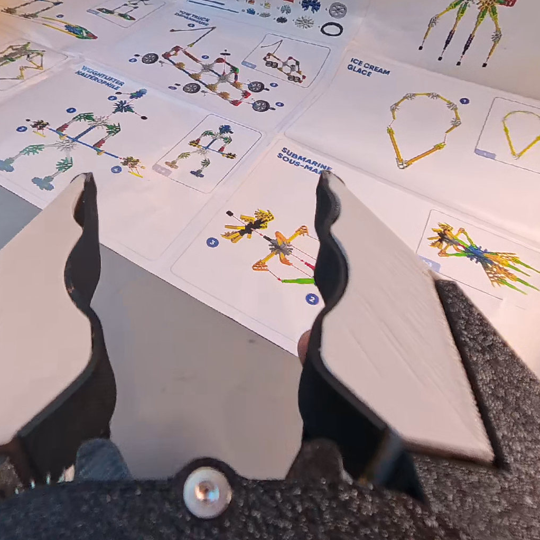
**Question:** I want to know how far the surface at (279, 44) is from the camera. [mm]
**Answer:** 377 millimeters

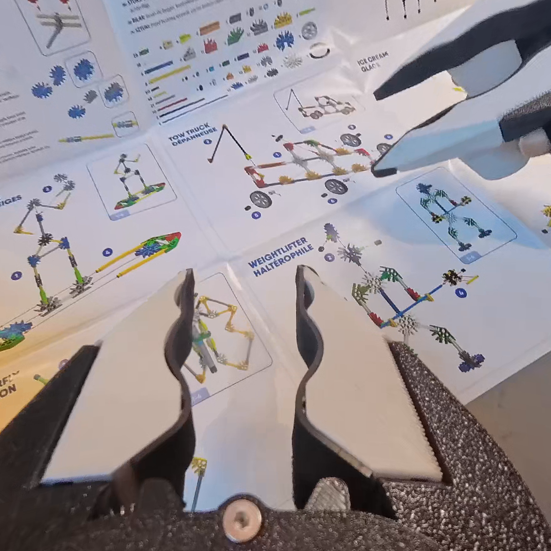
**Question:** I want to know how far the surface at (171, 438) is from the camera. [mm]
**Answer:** 64 millimeters

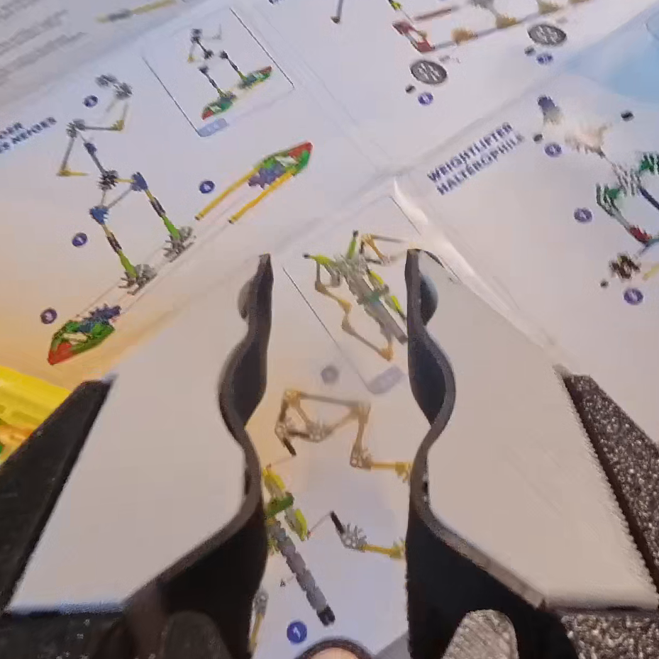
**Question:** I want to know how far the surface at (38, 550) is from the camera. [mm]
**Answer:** 70 millimeters

